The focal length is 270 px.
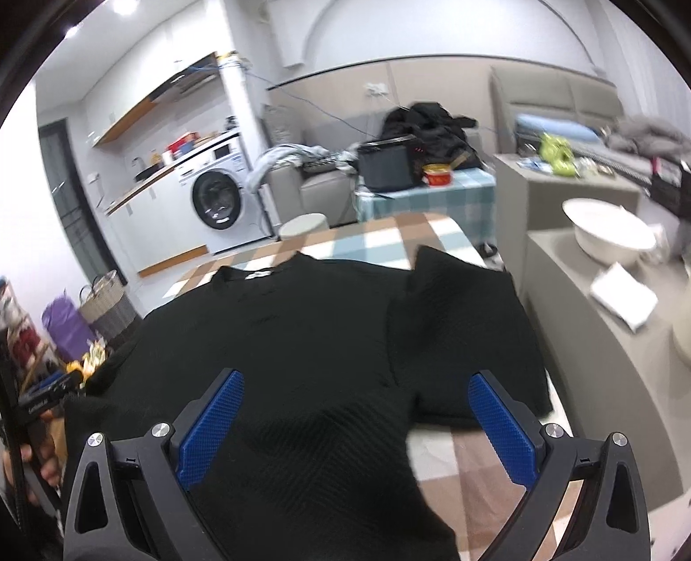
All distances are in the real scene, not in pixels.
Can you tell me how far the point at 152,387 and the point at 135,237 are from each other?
10.257 ft

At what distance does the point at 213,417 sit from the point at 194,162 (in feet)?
8.109

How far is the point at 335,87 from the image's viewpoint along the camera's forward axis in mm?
2214

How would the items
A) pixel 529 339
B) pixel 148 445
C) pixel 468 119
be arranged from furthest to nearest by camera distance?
1. pixel 468 119
2. pixel 529 339
3. pixel 148 445

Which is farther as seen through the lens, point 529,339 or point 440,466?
point 529,339

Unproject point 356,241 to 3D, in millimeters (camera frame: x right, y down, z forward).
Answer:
(23, -82, 569)

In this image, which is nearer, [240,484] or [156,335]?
[240,484]

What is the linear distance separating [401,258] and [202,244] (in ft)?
8.197

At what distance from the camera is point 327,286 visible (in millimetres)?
419

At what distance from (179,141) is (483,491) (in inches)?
124.24

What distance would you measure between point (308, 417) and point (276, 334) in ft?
0.494

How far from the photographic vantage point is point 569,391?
22.9 centimetres

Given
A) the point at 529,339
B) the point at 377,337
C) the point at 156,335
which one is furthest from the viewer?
the point at 156,335

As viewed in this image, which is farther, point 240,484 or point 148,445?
point 240,484

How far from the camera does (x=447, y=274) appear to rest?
33.6 cm

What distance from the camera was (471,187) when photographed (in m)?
1.026

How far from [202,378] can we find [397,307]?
0.274 metres

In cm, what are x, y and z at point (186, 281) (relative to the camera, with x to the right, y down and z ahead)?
(-44.5, -0.3, 66.2)

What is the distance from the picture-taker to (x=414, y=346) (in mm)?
274

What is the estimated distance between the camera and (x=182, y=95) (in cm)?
210.6

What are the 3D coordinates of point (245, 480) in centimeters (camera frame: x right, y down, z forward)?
(-9.1, 17.5, 18.0)

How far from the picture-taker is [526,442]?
56mm

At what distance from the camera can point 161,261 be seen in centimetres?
256.9
